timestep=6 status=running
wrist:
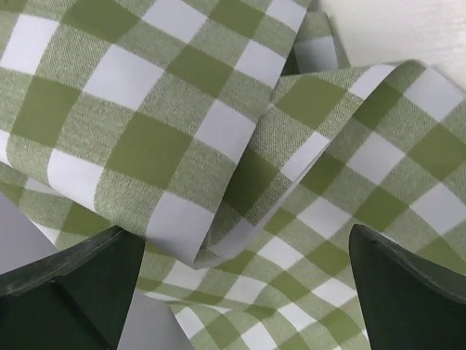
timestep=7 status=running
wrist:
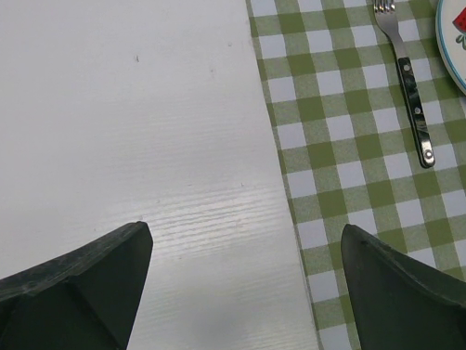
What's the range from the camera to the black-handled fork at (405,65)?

36 cm

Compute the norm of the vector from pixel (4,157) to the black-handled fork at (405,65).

39 cm

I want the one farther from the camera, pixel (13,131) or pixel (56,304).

Pixel (13,131)

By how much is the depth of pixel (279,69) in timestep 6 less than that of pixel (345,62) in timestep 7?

19 cm

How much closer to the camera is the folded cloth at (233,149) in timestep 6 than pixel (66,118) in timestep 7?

19 cm

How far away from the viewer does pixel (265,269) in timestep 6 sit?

26 cm

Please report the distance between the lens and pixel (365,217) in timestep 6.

21 cm

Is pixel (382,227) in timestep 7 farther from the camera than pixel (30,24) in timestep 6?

Yep

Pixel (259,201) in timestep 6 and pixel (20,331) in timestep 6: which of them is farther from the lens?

Pixel (259,201) in timestep 6

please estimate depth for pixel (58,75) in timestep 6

16 cm

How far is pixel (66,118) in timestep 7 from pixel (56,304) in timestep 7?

30 cm

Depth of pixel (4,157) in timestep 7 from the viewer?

33 cm

